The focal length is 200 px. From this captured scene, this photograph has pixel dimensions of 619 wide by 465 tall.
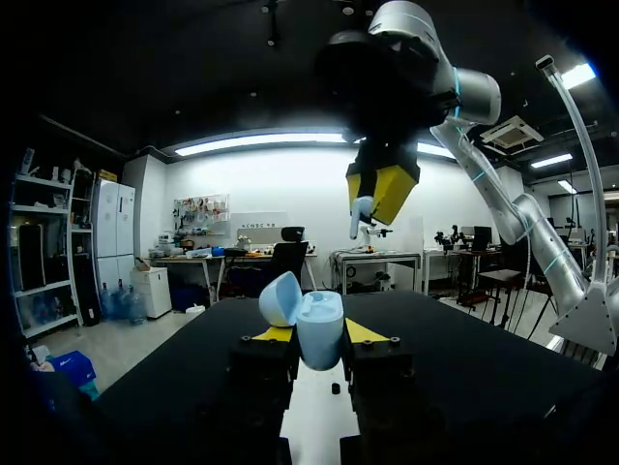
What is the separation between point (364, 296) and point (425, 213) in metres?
3.121

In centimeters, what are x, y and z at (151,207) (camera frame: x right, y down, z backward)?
(-297.1, -62.3, -254.7)

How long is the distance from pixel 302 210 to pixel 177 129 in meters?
2.701

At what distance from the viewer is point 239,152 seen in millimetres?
3052

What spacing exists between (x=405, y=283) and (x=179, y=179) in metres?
4.373

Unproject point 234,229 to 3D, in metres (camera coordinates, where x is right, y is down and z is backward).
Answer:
(-1.385, -0.230, -2.960)

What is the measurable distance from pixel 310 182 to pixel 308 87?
152.3 centimetres

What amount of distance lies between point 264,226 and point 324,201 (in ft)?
3.244

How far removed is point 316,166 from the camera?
10.285 feet

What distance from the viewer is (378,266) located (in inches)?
125.66

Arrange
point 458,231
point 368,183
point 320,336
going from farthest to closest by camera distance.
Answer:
point 458,231 → point 368,183 → point 320,336

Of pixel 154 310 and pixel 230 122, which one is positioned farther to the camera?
pixel 230 122

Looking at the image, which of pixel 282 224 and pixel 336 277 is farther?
pixel 282 224

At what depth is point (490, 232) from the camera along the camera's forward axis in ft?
9.837

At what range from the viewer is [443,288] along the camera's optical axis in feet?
10.608

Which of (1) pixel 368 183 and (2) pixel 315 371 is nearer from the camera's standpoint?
(1) pixel 368 183

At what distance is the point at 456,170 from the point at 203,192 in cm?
479.6

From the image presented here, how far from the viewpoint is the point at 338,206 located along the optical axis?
311.4 cm

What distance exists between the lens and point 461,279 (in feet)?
8.049

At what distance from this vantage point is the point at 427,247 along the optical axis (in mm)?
3129

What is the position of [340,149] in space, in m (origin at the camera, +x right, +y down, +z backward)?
(0.291, -1.591, -3.189)

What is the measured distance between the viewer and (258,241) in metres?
2.958

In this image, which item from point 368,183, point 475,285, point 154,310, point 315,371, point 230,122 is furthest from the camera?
point 475,285
